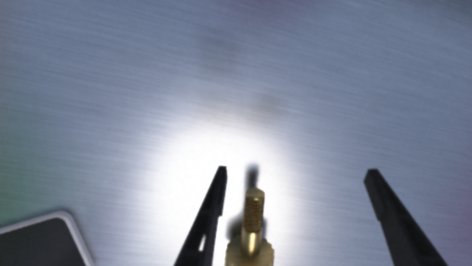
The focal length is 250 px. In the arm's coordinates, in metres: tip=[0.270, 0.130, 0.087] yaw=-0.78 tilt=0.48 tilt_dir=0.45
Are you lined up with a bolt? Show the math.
Bolt: at (249, 254)
Going straight down, the gripper lands at: (263, 123)
Gap right in the image ≈ -0.018 m
Gap up in the image ≈ -0.116 m
Image right, in the arm's axes = (cos(yaw), sin(yaw)) = (cos(-0.78), sin(-0.78)) = (0.711, -0.703)
Image up, in the arm's axes = (-sin(yaw), cos(yaw)) = (0.703, 0.711)
Move = gap right × image right + gap up × image up = -0.018 × (0.711, -0.703) + (-0.116) × (0.703, 0.711) = (-0.094, -0.070) m
Goal = tip + move = (0.270, 0.130) + (-0.094, -0.070) = (0.176, 0.060) m
Length of the move = √((-0.094)² + (-0.070)²) = 0.117 m
Lined up (within 0.02 m)? 0.117 ≥ 0.02, so no
